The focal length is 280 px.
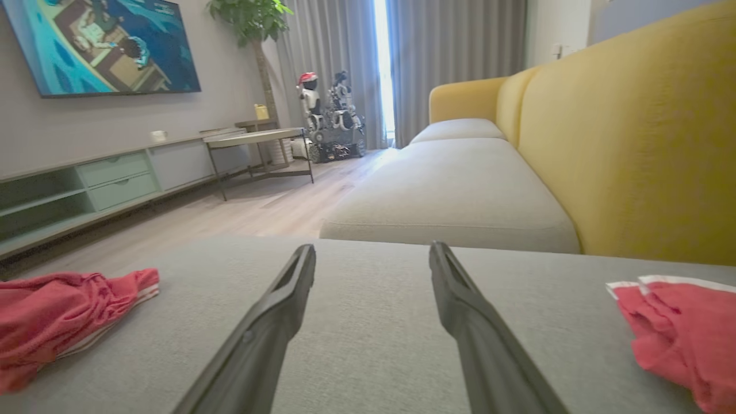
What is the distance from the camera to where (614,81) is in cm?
46.5

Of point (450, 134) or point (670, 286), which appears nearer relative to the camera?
point (670, 286)

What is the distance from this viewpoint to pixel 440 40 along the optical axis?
317.3cm

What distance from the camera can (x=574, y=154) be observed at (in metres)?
0.62

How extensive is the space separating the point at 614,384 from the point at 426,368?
5.16 inches

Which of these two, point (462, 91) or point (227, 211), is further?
point (462, 91)

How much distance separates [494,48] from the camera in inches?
120.03

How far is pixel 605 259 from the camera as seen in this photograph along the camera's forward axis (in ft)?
1.18

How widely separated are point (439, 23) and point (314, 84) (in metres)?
1.61

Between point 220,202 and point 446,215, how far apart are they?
210.6cm

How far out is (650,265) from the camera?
335 mm

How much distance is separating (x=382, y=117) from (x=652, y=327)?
12.528 feet

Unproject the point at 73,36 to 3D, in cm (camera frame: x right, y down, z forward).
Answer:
(-186.9, -123.0, 166.3)

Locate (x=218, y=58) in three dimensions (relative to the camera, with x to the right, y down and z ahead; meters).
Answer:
(-1.543, -1.760, 2.855)

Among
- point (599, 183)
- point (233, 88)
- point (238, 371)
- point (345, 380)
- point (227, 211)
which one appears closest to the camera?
point (238, 371)

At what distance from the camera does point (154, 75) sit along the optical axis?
7.190 ft

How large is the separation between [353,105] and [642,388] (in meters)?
3.62

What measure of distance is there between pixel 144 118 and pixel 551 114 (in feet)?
9.09

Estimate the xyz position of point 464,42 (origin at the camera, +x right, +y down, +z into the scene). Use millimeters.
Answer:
(1071, -2093, 3116)

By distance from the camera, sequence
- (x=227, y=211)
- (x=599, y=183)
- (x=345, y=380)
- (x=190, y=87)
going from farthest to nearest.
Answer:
(x=190, y=87), (x=227, y=211), (x=599, y=183), (x=345, y=380)

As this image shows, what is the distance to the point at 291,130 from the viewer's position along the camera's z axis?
229.4 cm

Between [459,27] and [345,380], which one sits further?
[459,27]

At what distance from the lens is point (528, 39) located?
2.75 meters
